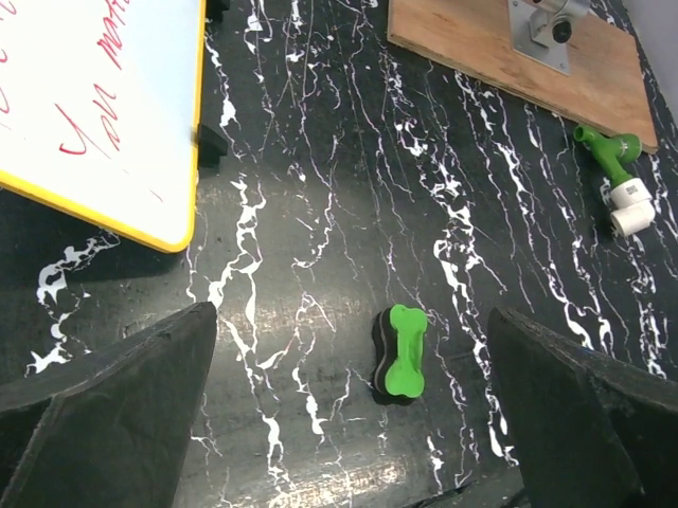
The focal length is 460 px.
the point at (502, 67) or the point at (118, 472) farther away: the point at (502, 67)
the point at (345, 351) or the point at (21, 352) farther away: the point at (345, 351)
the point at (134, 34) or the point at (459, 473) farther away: the point at (459, 473)
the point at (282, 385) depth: 344mm
